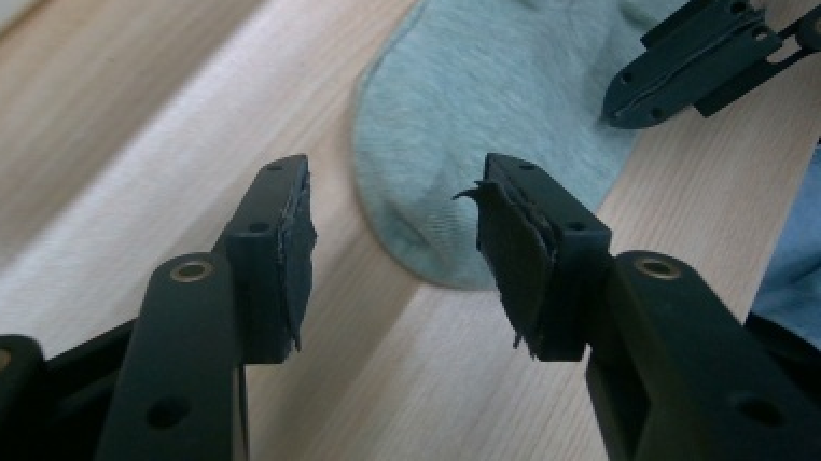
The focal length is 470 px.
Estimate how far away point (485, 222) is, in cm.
10.2
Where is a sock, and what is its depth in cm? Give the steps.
Position in the image: (509, 82)
Endpoints: (405, 24), (631, 142)
Size in pixels = √((631 - 405)² + (142 - 24)²) = 255 px
True size ≈ 7.8 cm
Depth = focal length · true size / size in pixels = 470 · 7.8 / 255 = 14.4 cm
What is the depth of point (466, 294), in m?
0.128
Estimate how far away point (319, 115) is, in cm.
13.2
